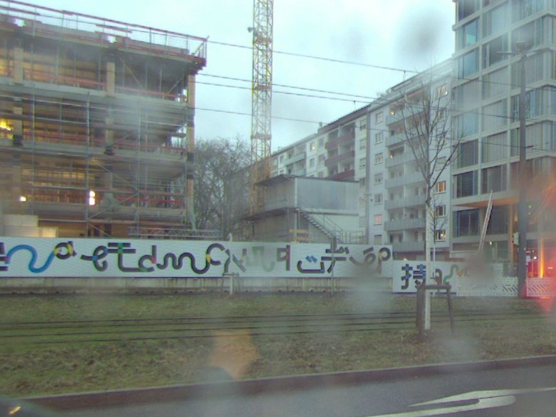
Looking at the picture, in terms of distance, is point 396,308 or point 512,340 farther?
point 396,308

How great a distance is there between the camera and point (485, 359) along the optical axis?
26.3 feet

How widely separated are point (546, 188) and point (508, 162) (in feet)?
17.9

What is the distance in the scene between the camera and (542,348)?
346 inches

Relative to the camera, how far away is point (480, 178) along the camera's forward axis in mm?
60854

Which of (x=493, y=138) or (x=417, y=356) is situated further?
(x=493, y=138)

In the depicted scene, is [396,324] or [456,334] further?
[396,324]

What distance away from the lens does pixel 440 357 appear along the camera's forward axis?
8.01 metres

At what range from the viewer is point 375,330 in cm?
1265

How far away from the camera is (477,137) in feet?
200

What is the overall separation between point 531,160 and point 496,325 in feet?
148

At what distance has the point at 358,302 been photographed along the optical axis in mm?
21306

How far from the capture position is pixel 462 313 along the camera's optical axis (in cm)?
1756

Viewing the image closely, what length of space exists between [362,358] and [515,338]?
12.3ft

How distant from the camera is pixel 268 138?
223 ft

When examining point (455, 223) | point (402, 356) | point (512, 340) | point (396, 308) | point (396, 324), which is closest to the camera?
point (402, 356)

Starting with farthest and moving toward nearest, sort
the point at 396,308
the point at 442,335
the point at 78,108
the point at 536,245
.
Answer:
the point at 536,245 → the point at 78,108 → the point at 396,308 → the point at 442,335

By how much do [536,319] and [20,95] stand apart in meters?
39.3

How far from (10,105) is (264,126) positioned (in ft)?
98.1

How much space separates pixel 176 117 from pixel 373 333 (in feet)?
129

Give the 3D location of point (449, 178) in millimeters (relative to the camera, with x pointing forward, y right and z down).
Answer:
(72505, 20754, -3626)

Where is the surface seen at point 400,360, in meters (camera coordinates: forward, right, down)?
(7.83, 1.61, 1.92)

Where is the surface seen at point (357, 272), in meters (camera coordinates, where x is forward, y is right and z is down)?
(38.78, 5.16, 3.91)
